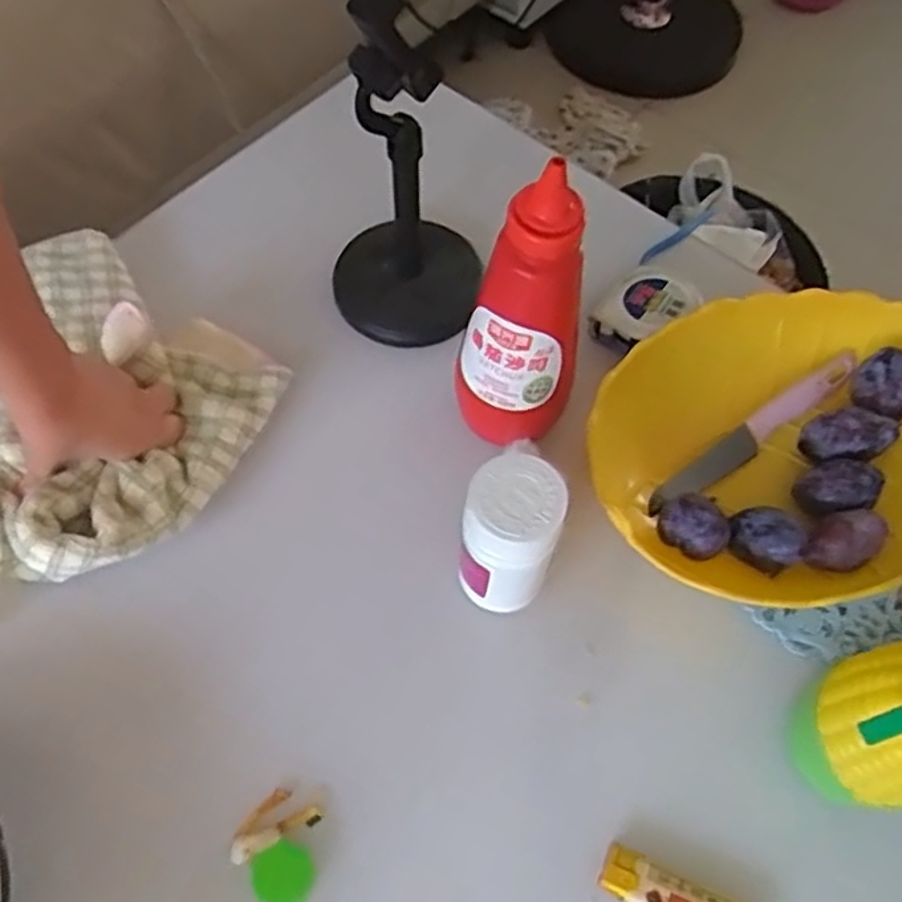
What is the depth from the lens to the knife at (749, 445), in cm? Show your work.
Opposite edges: (648, 515), (854, 358)
Physical span parallel to the image plane ≈ 17.4 cm
Span in pixels = sqrt((854 - 648)^2 + (515 - 358)^2) = 259 px
Focal length ≈ 820 px
Depth = focal length * physical span / span in pixels = 820 * 17.4 / 259 = 55.1 cm
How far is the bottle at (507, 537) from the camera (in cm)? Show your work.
Opposite edges: (532, 442), (486, 610)
Physical span parallel to the image plane ≈ 9.9 cm
Span in pixels = sqrt((532 - 486)^2 + (610 - 442)^2) = 174 px
Depth = focal length * physical span / span in pixels = 820 * 9.9 / 174 = 46.7 cm
